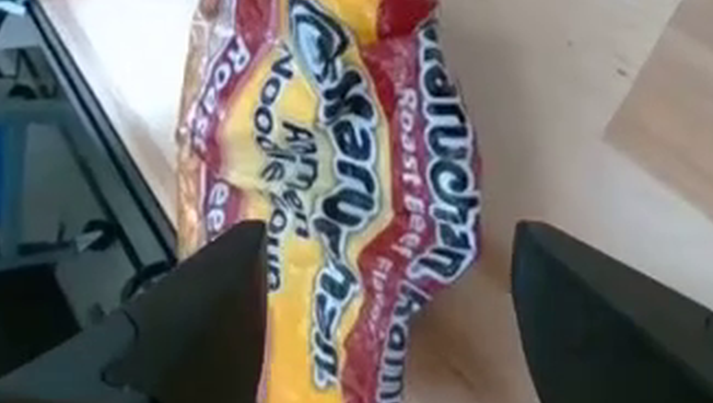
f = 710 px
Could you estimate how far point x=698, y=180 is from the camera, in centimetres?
About 12.5 cm.
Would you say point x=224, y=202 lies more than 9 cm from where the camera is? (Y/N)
Y.
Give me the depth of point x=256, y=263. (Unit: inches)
About 3.6 in.
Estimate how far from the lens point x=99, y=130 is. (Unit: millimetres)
About 348 mm.
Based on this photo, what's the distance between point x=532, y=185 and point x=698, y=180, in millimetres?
About 34 mm.
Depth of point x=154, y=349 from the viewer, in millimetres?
About 68 mm.
